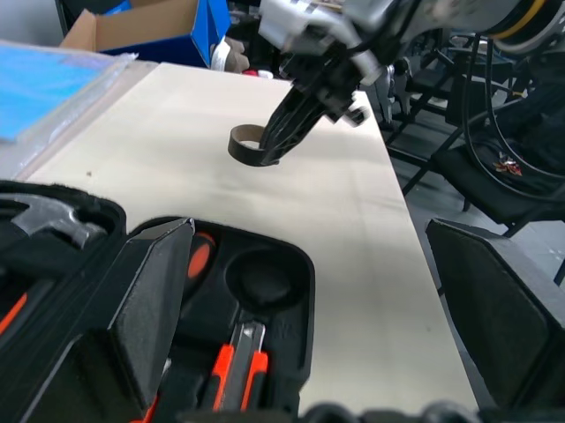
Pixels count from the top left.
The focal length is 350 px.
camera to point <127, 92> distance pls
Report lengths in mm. About 509 mm.
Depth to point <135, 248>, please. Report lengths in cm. Around 7.3 cm.
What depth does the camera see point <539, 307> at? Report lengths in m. It's 0.061 m away.
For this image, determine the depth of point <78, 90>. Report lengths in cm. Depth: 46.9 cm.
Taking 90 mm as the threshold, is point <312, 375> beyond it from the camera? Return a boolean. True
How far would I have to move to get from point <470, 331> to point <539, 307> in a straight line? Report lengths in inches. Best guess: 0.8 in.
